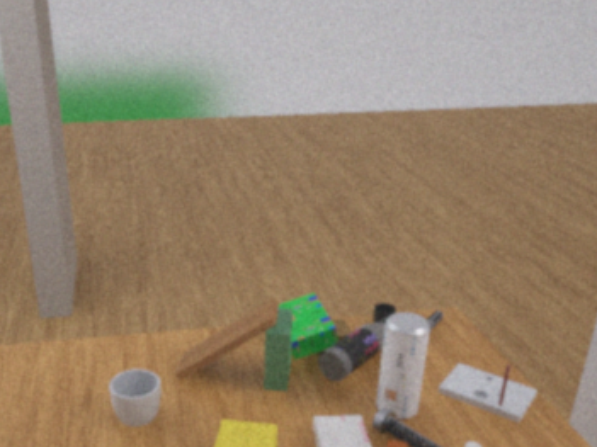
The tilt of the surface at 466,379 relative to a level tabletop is 0°.
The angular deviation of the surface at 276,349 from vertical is 0°.
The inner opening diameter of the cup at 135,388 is 2.3 in.
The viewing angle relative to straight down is 69°.
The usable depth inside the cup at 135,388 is 1.7 in.
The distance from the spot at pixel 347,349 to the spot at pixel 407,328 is 5.6 in.
